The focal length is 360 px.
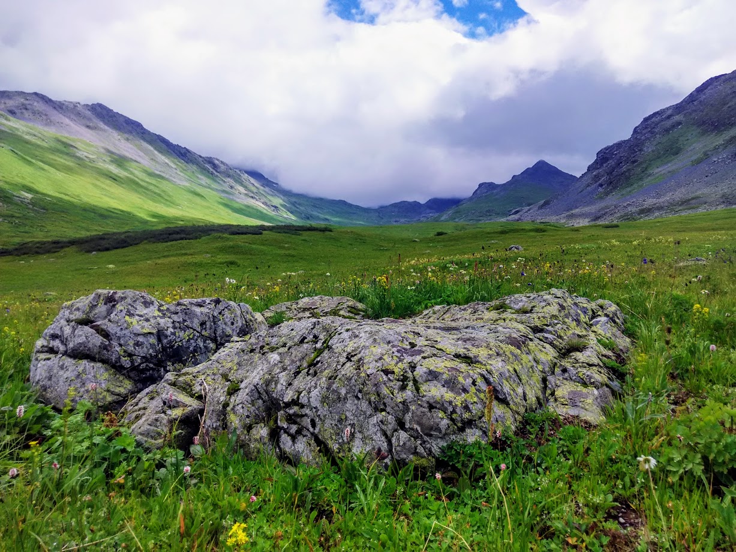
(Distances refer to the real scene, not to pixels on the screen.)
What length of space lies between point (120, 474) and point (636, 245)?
1451 inches

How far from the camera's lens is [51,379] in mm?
5902

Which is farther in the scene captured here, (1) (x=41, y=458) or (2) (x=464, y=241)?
(2) (x=464, y=241)

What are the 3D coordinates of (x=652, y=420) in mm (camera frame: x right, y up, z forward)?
(2995, -1523, 3748)

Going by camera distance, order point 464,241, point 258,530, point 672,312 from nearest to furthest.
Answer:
point 258,530 < point 672,312 < point 464,241

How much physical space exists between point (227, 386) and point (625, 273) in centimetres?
1360

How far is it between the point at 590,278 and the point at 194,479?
1248cm

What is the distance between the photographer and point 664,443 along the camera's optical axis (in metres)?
3.44

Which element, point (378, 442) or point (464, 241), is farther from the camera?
point (464, 241)

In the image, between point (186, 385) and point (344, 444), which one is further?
point (186, 385)

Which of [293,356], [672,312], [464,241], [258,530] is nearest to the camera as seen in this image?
[258,530]

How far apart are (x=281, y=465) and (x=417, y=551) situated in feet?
6.02

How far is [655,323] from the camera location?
6805 mm

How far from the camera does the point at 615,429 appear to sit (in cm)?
389

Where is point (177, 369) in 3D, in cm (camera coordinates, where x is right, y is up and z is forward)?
(-366, -180, 684)

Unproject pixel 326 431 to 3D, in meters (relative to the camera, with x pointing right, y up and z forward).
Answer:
(-0.49, -1.84, 4.21)

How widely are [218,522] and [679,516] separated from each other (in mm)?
3665

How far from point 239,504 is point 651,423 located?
4.17m

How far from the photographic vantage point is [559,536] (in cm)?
281

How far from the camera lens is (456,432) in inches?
153

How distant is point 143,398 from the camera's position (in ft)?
17.7

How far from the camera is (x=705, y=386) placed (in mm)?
4562

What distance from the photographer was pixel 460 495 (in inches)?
132
